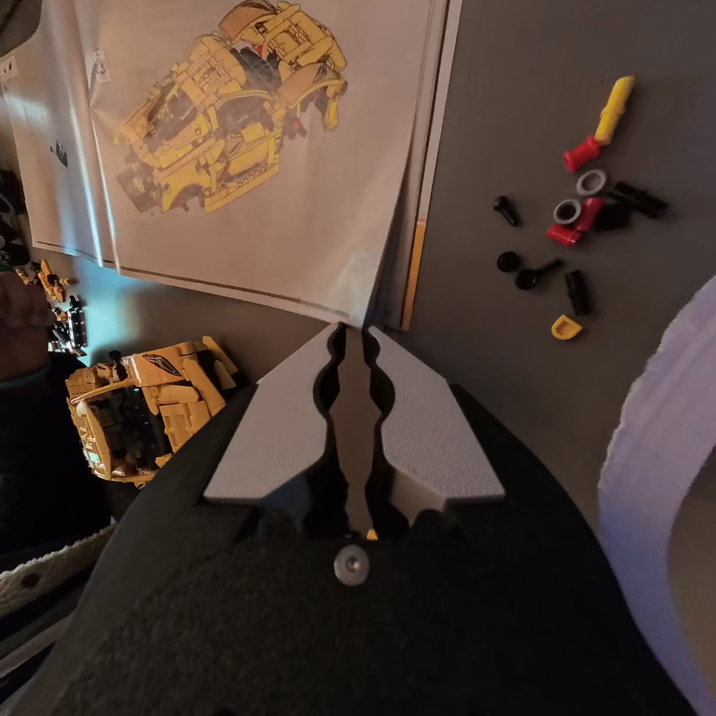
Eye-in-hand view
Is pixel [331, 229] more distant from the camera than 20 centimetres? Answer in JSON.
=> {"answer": false}
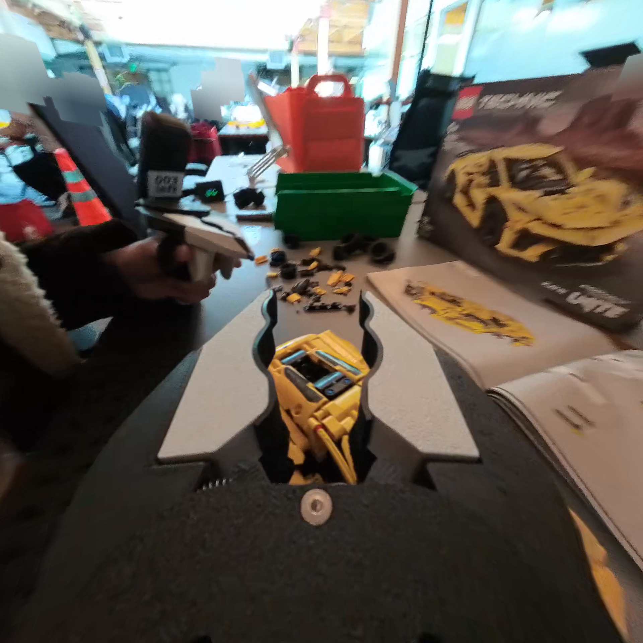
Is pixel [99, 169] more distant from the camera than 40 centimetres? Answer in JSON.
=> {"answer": true}
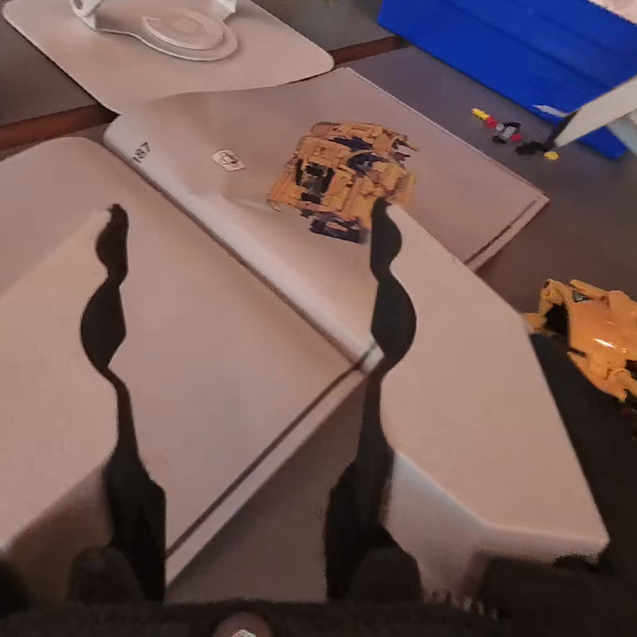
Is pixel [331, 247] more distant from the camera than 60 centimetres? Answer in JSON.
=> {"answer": false}
